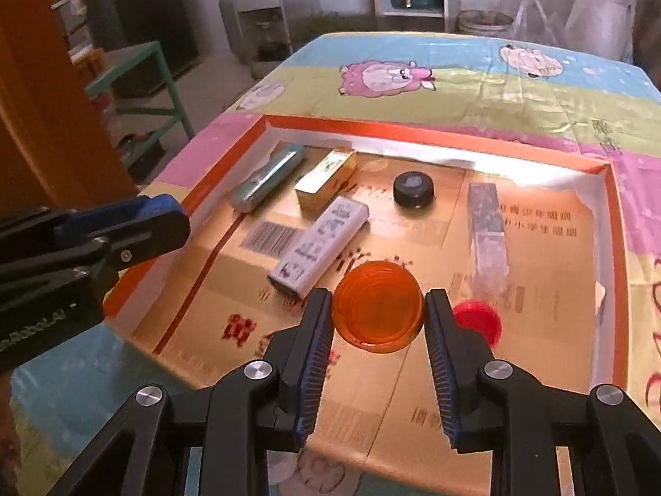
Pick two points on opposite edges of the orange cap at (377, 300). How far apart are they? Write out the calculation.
True size ≈ 3.0 cm
Edge pixels: (377, 260), (377, 352)
Size in pixels = 352 - 260 = 92 px
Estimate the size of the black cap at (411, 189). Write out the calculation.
True size ≈ 2.9 cm
Edge pixels: (393, 189), (433, 189)
Size in pixels = 433 - 393 = 40 px
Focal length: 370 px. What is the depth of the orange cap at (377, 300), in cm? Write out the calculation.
Depth = focal length · true size / size in pixels = 370 · 3.0 / 92 = 12.1 cm
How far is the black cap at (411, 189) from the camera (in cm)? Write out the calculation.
Depth = focal length · true size / size in pixels = 370 · 2.9 / 40 = 26.8 cm
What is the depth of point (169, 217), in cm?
14.8
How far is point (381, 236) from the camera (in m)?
0.244
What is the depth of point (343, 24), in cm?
179.4
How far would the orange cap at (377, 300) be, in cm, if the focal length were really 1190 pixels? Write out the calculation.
Depth = focal length · true size / size in pixels = 1190 · 3.0 / 92 = 38.8 cm
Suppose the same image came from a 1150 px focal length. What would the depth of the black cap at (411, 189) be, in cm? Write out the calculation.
Depth = focal length · true size / size in pixels = 1150 · 2.9 / 40 = 83.4 cm
